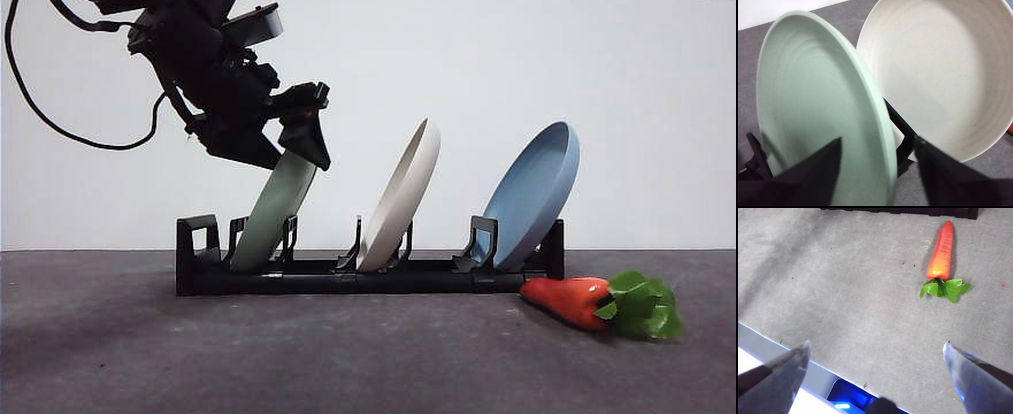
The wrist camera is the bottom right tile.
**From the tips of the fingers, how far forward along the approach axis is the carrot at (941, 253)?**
Counting only the direction the gripper points, the carrot at (941, 253) is ahead of the jaw tips by 24.7 cm.

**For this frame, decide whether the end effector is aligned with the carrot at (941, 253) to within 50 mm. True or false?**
false

